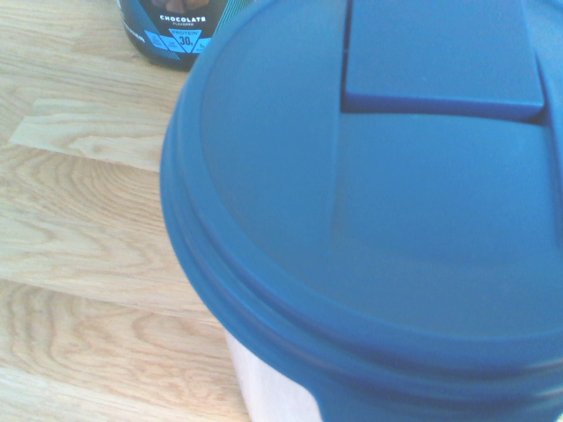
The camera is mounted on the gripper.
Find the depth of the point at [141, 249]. Roughly 13.7 in from the viewpoint.
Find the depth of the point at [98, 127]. Roughly 15.9 in from the viewpoint.
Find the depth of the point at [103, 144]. Roughly 15.6 in from the viewpoint.
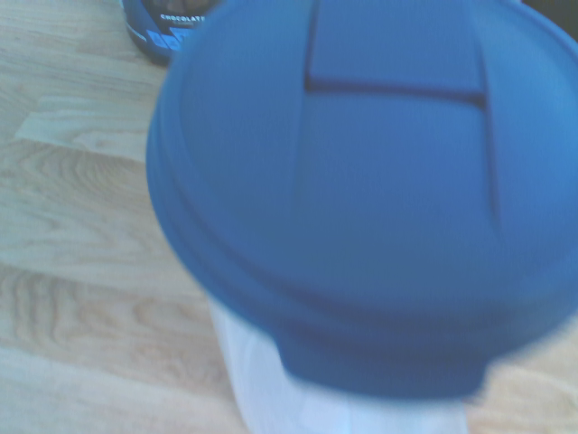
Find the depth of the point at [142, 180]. Roughly 15.7 in from the viewpoint.
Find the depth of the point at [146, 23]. Roughly 17.1 in from the viewpoint.
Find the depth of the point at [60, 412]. Roughly 12.1 in from the viewpoint.
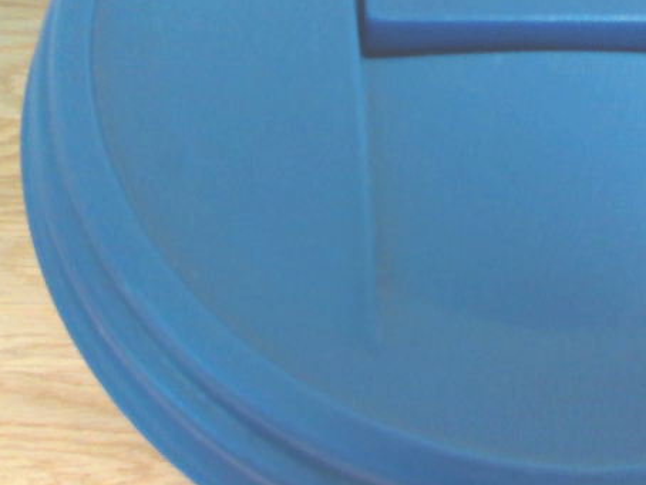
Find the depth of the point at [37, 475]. Roughly 11.7 in from the viewpoint.
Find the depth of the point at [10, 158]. Roughly 13.7 in from the viewpoint.
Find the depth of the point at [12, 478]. Roughly 11.7 in from the viewpoint.
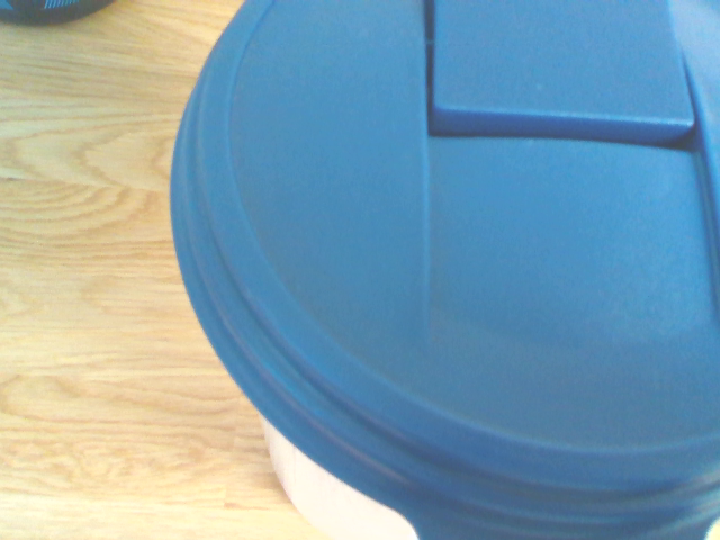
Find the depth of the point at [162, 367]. Roughly 12.3 in from the viewpoint.
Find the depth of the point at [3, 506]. Roughly 11.1 in from the viewpoint.
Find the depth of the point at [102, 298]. Roughly 12.9 in from the viewpoint.
